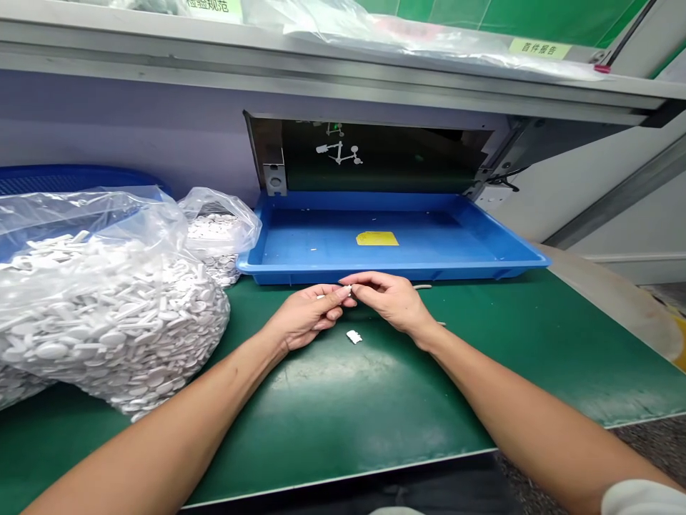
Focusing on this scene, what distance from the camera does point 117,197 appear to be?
206 mm

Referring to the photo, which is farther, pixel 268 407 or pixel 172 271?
pixel 268 407

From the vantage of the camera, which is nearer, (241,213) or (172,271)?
(172,271)

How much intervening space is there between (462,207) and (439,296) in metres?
0.405

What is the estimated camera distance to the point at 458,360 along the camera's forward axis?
0.267 meters

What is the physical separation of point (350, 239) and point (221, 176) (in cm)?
34.4

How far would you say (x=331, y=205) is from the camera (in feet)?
2.128

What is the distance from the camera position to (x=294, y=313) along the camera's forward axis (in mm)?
281

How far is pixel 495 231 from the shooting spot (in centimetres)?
54.4

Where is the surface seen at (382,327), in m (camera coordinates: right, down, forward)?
(0.061, 0.145, 0.357)

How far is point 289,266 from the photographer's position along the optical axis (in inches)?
13.94

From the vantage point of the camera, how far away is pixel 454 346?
272 mm

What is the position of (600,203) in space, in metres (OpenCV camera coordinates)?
(0.941, -0.260, 0.852)

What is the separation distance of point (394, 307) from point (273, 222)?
0.413 meters

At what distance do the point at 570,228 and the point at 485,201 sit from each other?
0.642 m

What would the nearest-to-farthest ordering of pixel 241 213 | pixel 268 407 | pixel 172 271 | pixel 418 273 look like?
pixel 172 271 < pixel 268 407 < pixel 241 213 < pixel 418 273

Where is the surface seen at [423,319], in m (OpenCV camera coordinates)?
(0.099, 0.102, 0.284)

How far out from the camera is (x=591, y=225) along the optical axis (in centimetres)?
95.1

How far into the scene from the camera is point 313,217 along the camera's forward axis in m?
0.605

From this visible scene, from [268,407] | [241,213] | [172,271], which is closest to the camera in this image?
[172,271]

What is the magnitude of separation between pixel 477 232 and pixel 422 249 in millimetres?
194

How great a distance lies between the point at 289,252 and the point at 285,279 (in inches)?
4.65
